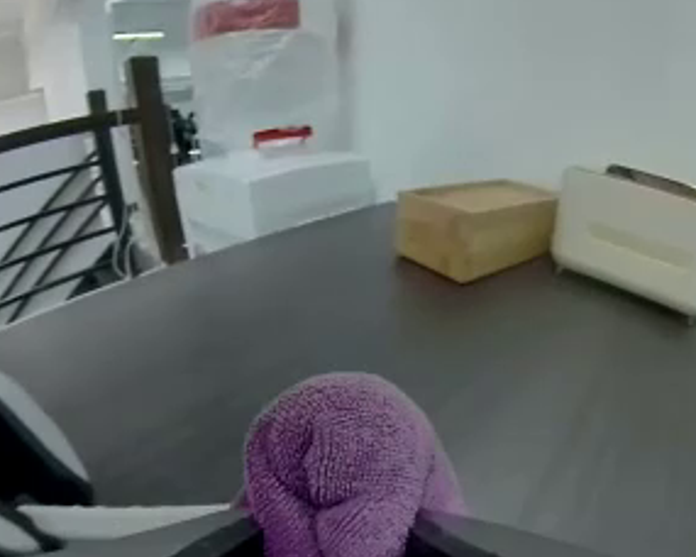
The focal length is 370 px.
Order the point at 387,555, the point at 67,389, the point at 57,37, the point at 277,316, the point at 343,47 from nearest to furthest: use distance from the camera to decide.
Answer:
the point at 387,555 < the point at 67,389 < the point at 277,316 < the point at 343,47 < the point at 57,37

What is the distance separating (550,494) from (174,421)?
0.770 ft

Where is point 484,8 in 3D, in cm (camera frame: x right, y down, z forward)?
(20.3, -40.5, 48.0)

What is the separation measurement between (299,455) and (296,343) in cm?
22.0

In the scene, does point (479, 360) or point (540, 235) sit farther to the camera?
point (540, 235)

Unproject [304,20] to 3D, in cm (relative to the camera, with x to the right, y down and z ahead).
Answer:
(-6.7, -42.1, 54.5)

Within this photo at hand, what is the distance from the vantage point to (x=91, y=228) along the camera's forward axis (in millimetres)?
2444

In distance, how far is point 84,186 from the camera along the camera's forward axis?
239.9 centimetres

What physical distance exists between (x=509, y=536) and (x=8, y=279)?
3027 millimetres

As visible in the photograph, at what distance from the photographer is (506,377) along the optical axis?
258mm

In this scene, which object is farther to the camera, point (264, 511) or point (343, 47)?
point (343, 47)

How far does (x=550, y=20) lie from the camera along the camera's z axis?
0.426 m

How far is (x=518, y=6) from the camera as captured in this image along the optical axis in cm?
44.6

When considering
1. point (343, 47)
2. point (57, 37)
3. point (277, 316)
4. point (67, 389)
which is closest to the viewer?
point (67, 389)

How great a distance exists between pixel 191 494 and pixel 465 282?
0.335 meters

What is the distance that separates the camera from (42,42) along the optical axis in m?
3.047

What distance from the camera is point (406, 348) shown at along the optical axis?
29.4cm

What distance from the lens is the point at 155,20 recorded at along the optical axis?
3.326 metres

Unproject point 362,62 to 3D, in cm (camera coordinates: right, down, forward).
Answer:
(3.0, -41.2, 66.2)

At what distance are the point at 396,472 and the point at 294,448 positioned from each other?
26 mm

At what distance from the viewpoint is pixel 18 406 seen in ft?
0.470

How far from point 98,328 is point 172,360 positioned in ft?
0.379

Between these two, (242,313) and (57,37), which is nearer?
(242,313)
